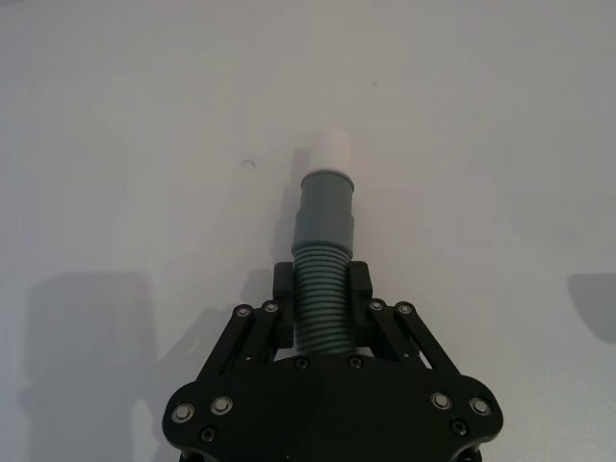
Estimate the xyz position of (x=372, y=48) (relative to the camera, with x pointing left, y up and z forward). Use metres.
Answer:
(-0.039, 0.110, 0.225)

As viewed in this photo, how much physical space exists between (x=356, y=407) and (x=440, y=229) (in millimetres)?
106

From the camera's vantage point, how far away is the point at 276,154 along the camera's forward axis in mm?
199

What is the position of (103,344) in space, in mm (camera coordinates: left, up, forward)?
(90, -49, 165)

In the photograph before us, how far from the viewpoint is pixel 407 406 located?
9.4 cm

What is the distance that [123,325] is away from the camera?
168 mm

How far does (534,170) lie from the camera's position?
18.4 cm

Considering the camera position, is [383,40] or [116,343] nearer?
[116,343]

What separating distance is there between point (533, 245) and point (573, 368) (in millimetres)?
53

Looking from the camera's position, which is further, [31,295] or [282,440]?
[31,295]

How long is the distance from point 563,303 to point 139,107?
0.24 m

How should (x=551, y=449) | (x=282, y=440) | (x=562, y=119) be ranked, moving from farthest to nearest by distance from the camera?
(x=562, y=119) > (x=551, y=449) > (x=282, y=440)

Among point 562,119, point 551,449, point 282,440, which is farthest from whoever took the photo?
point 562,119

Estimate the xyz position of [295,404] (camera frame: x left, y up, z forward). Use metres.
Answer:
(0.003, -0.043, 0.094)

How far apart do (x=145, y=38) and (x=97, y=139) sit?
82 millimetres

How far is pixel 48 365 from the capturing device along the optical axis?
163 mm

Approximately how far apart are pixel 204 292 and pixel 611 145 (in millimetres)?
213

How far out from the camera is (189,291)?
0.572 ft

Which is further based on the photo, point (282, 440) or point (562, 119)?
point (562, 119)

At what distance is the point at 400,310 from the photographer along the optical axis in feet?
0.46

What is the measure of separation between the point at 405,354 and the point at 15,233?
0.647 feet

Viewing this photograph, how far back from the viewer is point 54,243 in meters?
0.19

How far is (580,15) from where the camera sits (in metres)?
0.23
